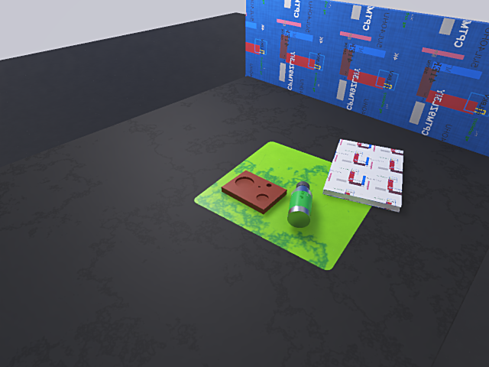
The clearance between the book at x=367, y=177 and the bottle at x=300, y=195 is 0.033 m.
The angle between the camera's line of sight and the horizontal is 37°.
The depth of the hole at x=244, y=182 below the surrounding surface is 0.006 m.
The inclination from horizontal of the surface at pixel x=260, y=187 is 0°.
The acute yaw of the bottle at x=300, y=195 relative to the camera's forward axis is 12°.
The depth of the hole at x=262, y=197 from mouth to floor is 0.005 m.
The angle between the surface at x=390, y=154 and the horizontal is 0°.
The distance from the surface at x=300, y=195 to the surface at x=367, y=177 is 0.203 m.
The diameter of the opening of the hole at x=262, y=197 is 0.027 m.
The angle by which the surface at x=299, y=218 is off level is 90°.
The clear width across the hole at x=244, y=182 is 0.043 m.
